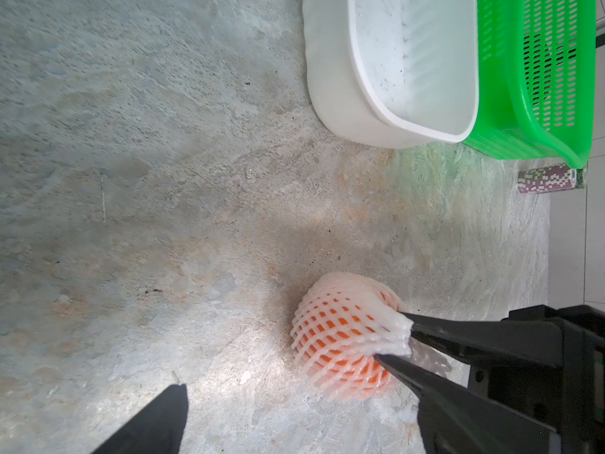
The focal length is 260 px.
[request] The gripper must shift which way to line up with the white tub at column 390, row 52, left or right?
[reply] right
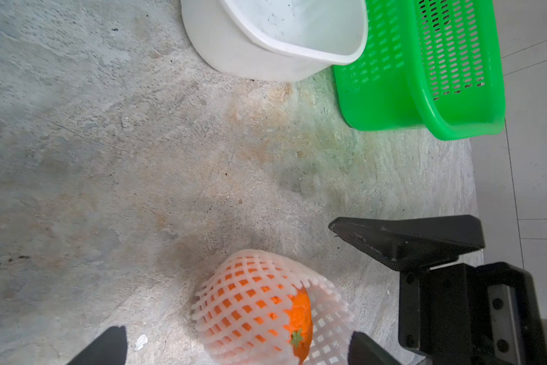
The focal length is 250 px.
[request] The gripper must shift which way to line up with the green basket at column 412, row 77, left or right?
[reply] right
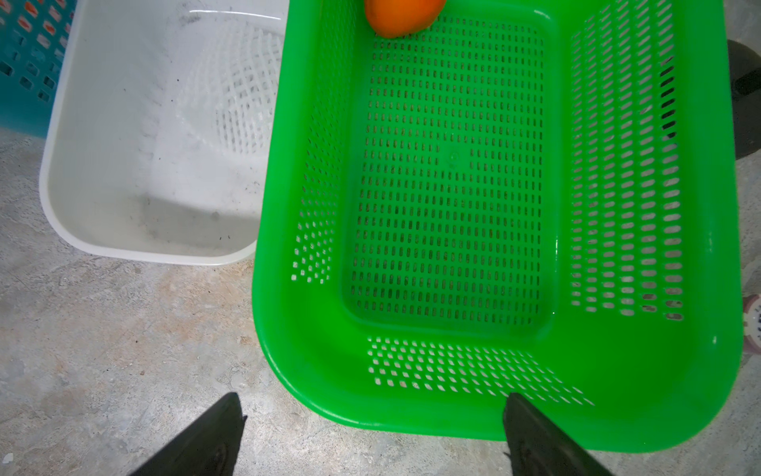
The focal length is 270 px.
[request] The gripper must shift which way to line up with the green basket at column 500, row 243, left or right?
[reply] right
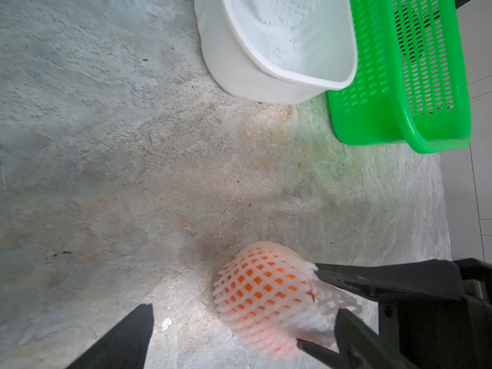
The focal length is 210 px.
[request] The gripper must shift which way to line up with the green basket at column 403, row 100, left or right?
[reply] right
